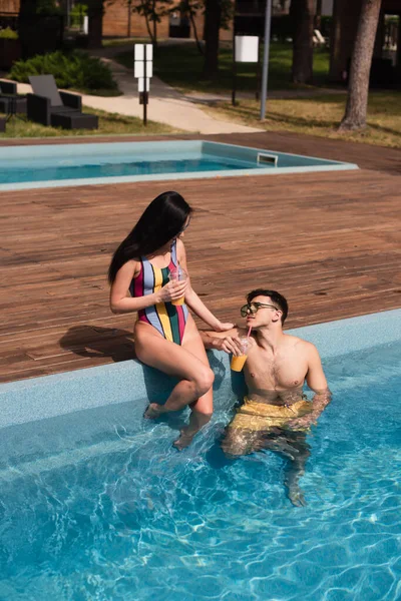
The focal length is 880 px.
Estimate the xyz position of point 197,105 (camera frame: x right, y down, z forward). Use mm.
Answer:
(-73, -5678, 25500)

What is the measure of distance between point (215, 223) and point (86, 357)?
4.54 metres

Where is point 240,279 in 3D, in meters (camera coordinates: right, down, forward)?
(0.35, -0.18, 7.64)

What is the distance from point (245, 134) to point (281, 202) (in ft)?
28.8

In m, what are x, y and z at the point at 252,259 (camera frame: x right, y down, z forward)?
(0.49, -0.39, 8.38)

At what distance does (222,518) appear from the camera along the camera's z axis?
477 centimetres

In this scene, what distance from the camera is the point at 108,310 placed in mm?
6723

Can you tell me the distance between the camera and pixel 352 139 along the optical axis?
1972cm

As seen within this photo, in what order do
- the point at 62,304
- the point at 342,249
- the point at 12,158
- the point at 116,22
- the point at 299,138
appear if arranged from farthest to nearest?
the point at 116,22 → the point at 299,138 → the point at 12,158 → the point at 342,249 → the point at 62,304

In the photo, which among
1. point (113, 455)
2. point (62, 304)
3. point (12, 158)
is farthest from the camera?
point (12, 158)

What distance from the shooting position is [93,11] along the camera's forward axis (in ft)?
128

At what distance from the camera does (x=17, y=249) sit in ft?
27.8

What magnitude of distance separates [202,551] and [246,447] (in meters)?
0.95

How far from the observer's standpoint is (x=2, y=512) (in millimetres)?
4664

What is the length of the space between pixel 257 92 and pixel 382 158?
11175mm

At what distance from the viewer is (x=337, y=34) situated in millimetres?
31359

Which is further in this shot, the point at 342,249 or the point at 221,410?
the point at 342,249

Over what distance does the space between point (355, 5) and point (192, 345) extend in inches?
1121

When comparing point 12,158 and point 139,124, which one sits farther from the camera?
point 139,124

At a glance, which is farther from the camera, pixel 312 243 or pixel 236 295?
pixel 312 243

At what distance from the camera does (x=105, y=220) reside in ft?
32.9

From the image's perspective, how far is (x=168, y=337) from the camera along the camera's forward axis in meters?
5.37

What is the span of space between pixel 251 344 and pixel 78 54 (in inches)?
1110
